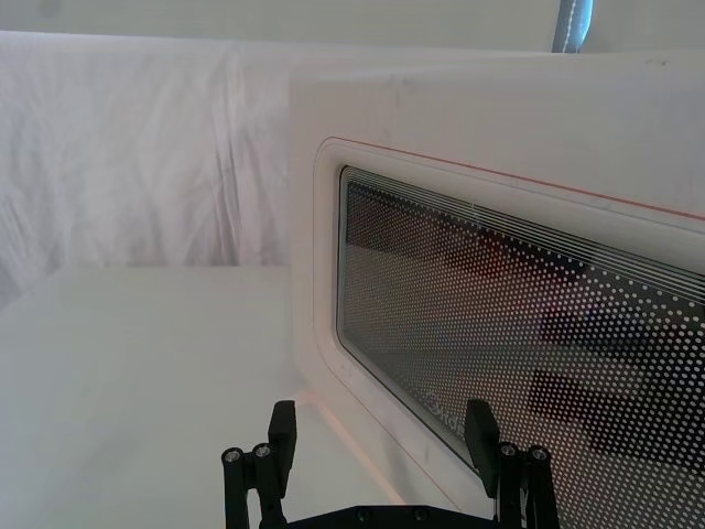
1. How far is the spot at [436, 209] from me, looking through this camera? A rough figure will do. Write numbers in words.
two hundred two millimetres
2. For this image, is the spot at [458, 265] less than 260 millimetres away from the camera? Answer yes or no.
yes
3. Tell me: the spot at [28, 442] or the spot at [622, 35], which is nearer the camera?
the spot at [28, 442]
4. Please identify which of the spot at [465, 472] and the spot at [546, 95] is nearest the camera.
the spot at [546, 95]
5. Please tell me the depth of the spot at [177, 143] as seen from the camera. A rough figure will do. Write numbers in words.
six hundred thirty-one millimetres
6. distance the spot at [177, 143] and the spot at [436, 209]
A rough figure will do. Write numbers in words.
five hundred forty-two millimetres
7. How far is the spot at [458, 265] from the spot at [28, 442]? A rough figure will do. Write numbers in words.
three hundred forty-one millimetres
